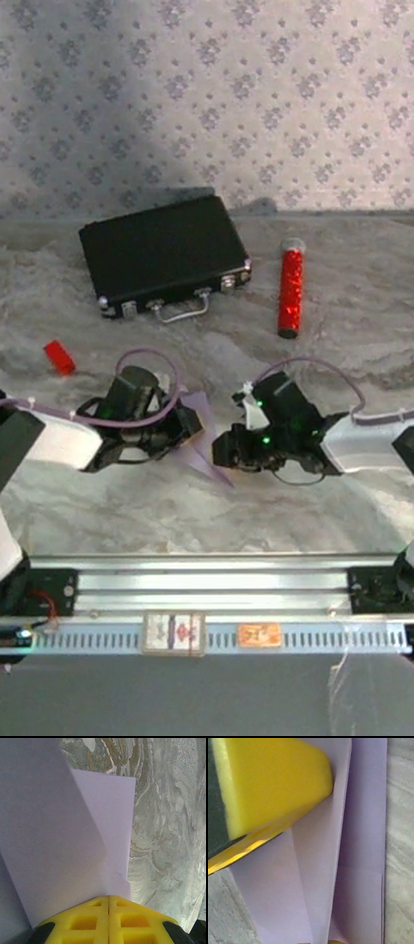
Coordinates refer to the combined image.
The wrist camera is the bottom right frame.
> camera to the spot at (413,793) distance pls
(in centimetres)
7.3 centimetres.
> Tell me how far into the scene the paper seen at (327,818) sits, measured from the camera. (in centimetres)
9.6 centimetres.
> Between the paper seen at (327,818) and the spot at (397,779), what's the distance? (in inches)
1.2 inches.
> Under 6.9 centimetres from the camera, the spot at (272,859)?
No.
